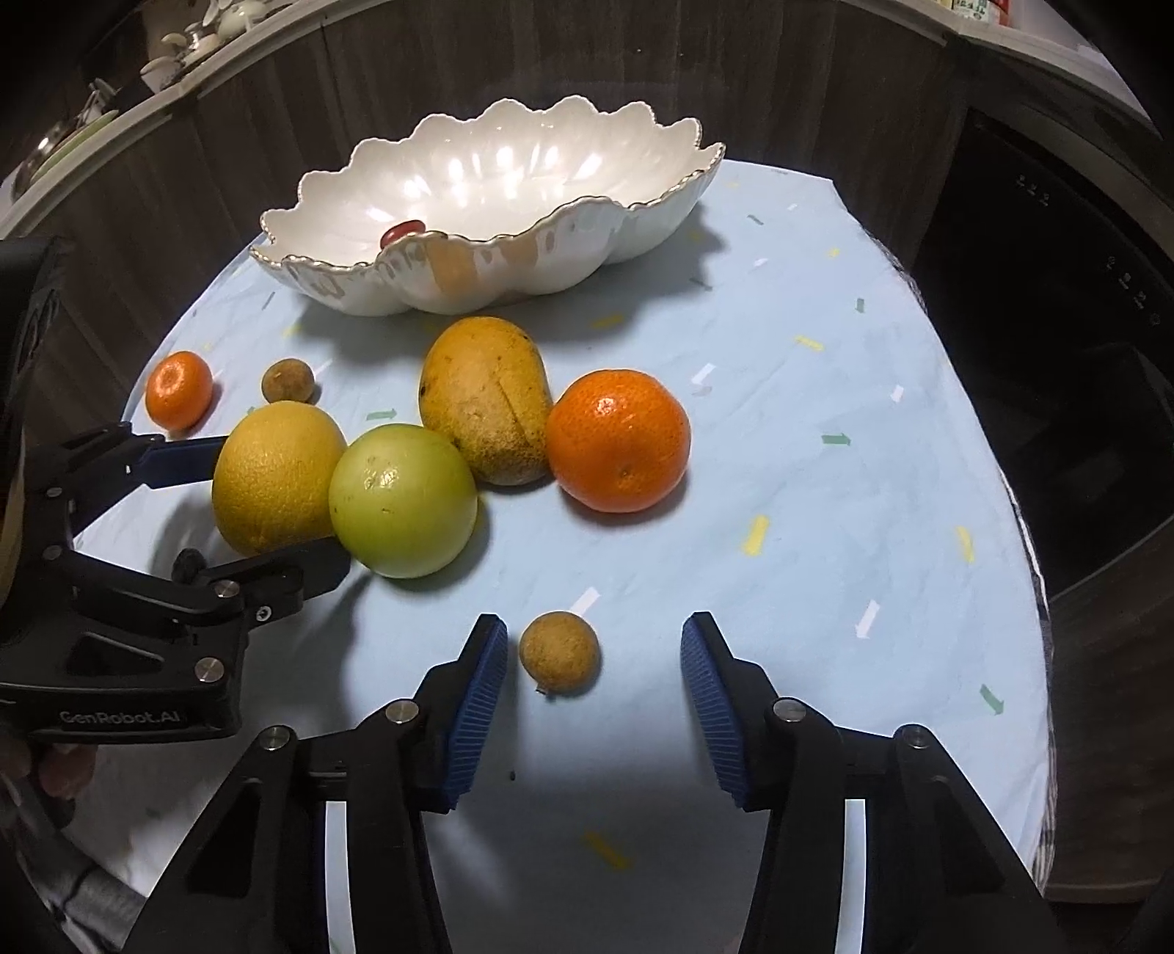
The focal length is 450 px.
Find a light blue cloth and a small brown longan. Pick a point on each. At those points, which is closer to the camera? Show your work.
Light blue cloth: at (844, 551), depth: about 14.1 cm
Small brown longan: at (560, 654), depth: about 11.3 cm
Comparison: 11.3 < 14.1
Closer: small brown longan
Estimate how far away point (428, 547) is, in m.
0.122
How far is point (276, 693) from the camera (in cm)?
11.9
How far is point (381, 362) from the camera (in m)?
0.197
